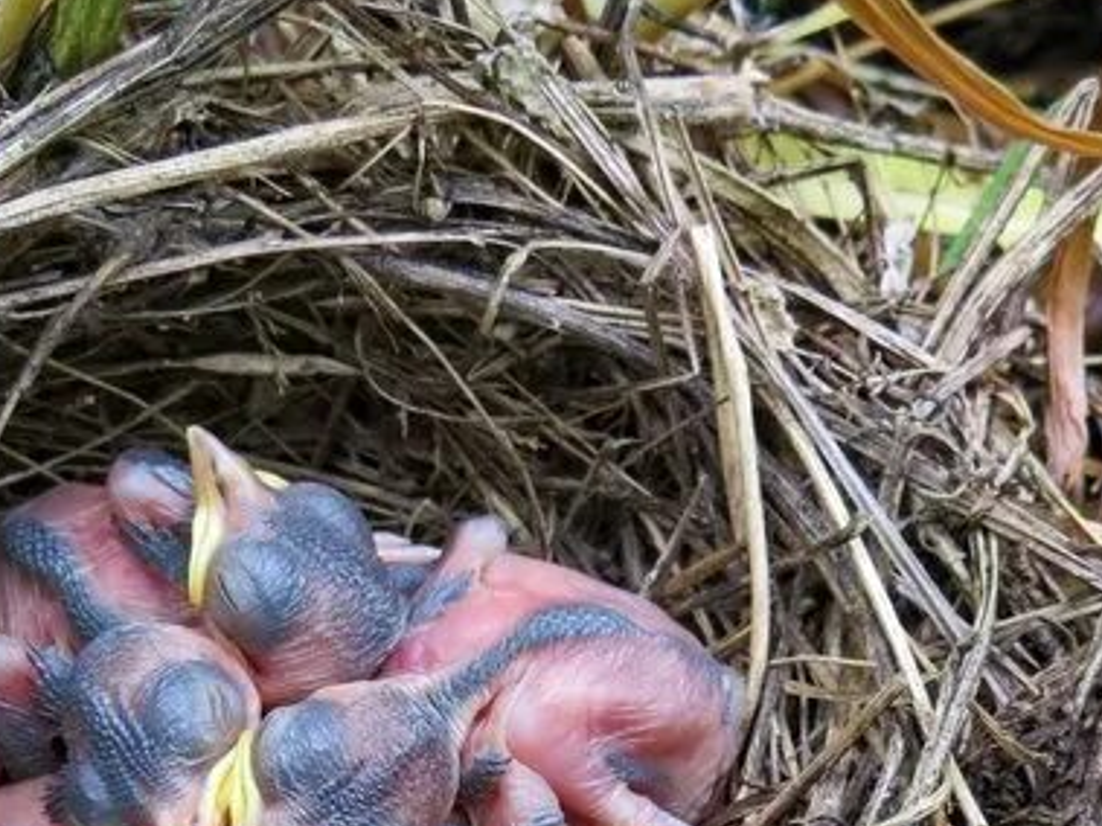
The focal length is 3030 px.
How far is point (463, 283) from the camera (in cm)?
26.3
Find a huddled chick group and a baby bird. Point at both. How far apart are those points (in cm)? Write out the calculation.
Huddled chick group: at (283, 789), depth: about 24.8 cm
Baby bird: at (495, 748), depth: about 26.2 cm
Offset in the image plane: about 1.8 cm
Depth offset = 26.2 - 24.8 = 1.4 cm
Straight-line distance = sqrt(offset in the image plane^2 + depth offset^2) = sqrt(1.8^2 + 1.4^2) = 2.3 cm
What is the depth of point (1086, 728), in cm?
23.8
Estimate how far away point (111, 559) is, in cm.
26.8
